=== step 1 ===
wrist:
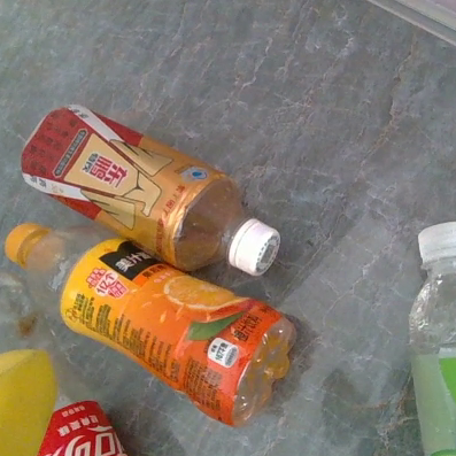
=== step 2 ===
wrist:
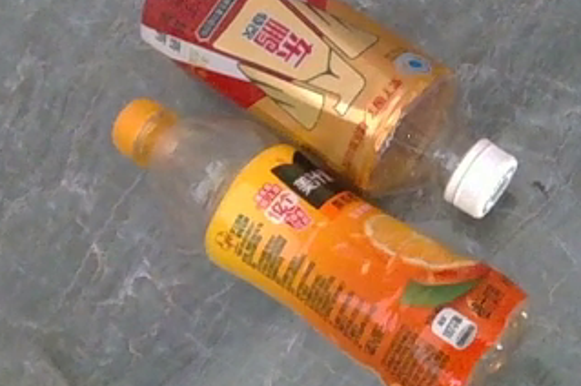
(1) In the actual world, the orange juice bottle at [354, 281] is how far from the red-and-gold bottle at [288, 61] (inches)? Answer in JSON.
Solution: {"estimate_in": 3.8}
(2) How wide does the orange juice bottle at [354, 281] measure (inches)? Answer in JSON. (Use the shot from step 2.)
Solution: {"estimate_in": 2.2}
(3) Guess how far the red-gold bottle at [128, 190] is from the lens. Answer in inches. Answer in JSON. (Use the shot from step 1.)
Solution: {"estimate_in": 10.4}
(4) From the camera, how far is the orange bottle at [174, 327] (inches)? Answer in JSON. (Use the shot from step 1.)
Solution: {"estimate_in": 9.0}
